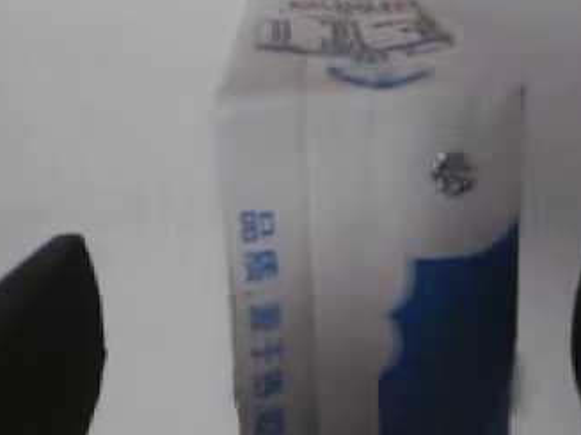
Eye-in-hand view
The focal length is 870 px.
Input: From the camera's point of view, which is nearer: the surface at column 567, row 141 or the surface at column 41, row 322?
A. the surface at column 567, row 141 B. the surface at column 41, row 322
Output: B
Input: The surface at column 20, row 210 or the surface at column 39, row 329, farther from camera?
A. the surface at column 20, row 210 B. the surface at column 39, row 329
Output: A
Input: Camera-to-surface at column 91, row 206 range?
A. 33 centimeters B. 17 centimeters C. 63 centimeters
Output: B
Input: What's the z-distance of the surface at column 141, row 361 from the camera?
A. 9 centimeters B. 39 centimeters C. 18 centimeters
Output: C
